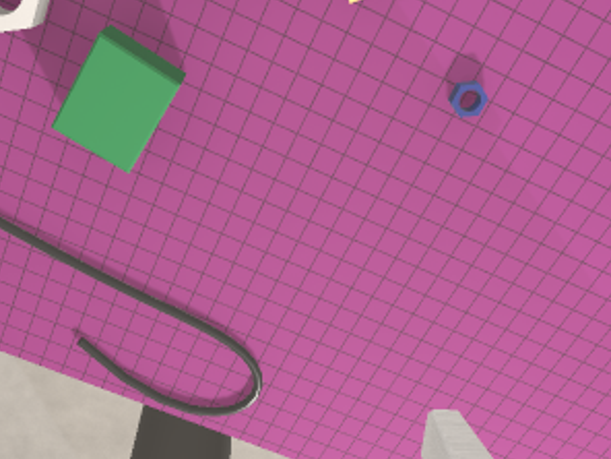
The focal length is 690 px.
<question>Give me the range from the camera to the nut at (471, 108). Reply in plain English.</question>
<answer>The depth of the nut at (471, 108) is 0.300 meters.</answer>
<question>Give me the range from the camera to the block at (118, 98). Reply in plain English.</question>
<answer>The depth of the block at (118, 98) is 0.266 meters.</answer>
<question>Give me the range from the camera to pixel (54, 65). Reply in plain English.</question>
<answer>The depth of pixel (54, 65) is 0.284 meters.</answer>
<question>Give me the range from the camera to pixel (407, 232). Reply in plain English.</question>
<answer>The depth of pixel (407, 232) is 0.323 meters.</answer>
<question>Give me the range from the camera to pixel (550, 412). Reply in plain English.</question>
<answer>The depth of pixel (550, 412) is 0.367 meters.</answer>
